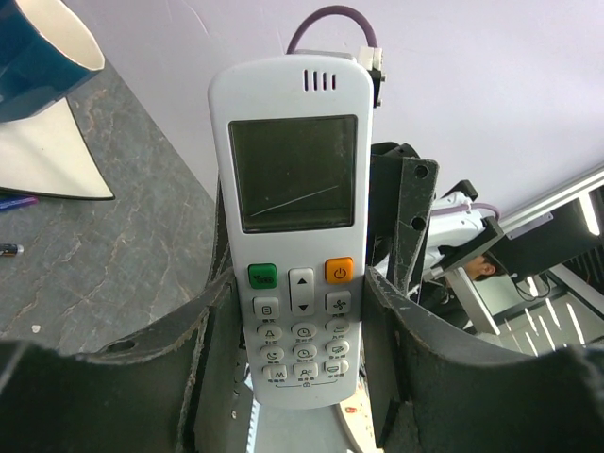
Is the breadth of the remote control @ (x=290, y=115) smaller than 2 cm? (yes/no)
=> no
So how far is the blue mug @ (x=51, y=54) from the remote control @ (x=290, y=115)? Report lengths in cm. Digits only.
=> 28.5
